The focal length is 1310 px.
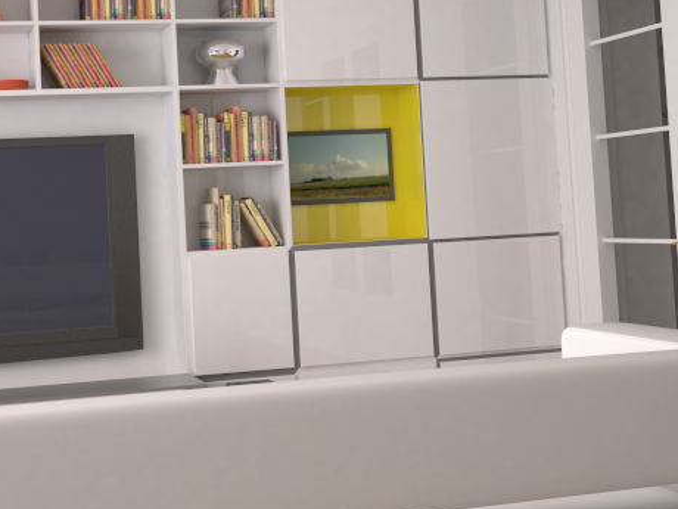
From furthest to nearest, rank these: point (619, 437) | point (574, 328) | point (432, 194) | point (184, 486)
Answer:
1. point (432, 194)
2. point (574, 328)
3. point (619, 437)
4. point (184, 486)

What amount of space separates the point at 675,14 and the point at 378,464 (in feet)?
12.5

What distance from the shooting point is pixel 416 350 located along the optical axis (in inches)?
265

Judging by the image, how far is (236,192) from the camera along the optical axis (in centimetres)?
672

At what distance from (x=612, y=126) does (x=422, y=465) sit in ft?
14.8

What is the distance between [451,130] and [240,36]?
3.93ft

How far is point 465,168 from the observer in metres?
6.80

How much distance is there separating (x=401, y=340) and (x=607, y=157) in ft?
4.54

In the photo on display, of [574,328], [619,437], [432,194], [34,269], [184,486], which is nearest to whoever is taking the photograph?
[184,486]

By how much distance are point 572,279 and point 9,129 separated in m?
2.98

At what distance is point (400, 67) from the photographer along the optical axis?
6.67 metres

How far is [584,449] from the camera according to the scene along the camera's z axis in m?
2.74

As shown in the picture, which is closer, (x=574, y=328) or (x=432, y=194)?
(x=574, y=328)

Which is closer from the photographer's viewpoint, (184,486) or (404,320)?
(184,486)

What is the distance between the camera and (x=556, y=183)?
6.97 metres

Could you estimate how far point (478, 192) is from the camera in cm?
683

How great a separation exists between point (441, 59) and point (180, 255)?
5.56 ft

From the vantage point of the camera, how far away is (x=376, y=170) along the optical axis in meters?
6.96

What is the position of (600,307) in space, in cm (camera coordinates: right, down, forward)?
(130, 26, 665)

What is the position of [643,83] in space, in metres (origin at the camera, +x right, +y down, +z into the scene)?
(1.60, -0.90, 6.95)

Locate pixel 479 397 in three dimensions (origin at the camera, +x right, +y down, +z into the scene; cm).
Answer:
(28, 28, 266)

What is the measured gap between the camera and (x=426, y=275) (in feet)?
22.1
